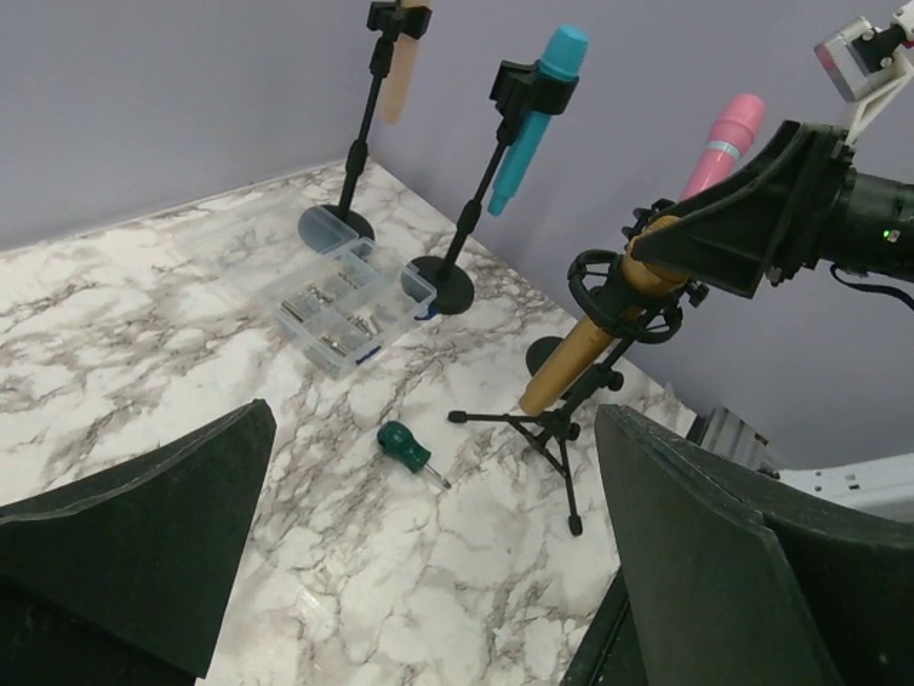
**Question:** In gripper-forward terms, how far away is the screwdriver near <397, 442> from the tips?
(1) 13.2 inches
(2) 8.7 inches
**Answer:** 2

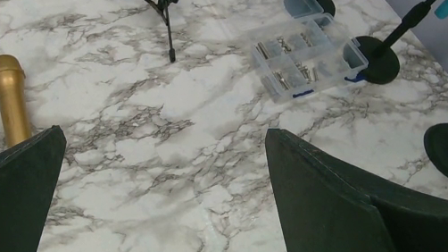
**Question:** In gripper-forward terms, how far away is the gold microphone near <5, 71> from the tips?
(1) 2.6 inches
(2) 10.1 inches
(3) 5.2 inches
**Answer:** 2

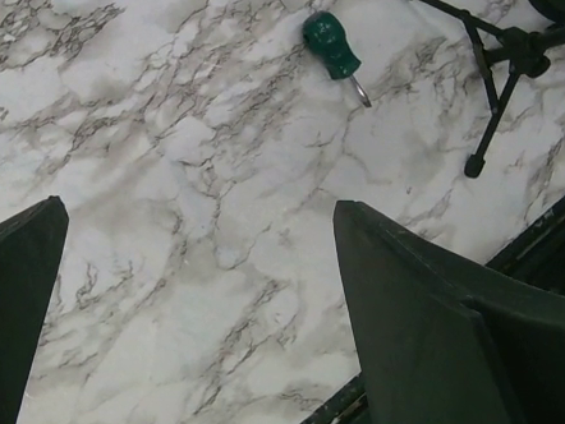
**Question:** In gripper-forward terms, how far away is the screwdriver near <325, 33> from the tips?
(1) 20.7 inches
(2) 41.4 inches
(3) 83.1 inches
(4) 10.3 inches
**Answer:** 4

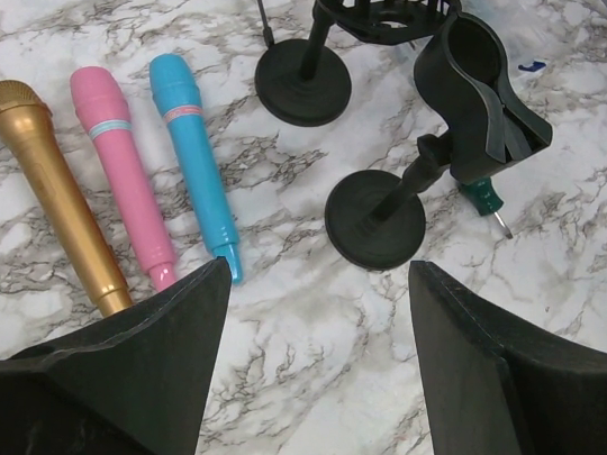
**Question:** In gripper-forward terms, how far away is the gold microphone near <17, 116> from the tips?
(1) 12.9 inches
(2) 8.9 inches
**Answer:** 2

